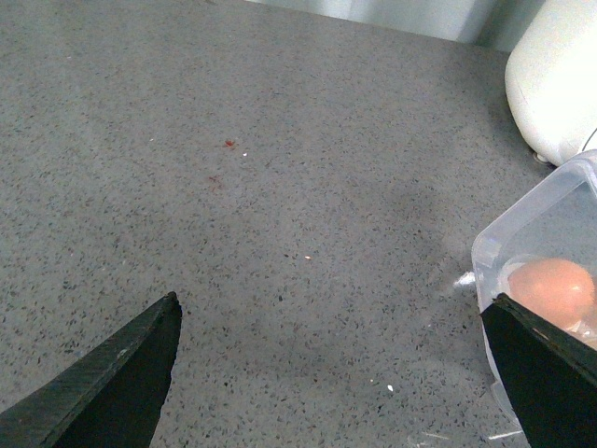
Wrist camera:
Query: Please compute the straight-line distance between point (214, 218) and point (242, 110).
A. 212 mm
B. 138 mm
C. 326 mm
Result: B
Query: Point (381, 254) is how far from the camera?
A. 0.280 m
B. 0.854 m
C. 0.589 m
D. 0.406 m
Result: A
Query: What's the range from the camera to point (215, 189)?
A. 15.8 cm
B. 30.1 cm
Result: B
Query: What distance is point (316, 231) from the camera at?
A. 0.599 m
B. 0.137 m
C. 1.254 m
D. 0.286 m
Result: D
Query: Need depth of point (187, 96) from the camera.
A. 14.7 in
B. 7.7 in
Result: A
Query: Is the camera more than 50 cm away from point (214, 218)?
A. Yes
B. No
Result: B
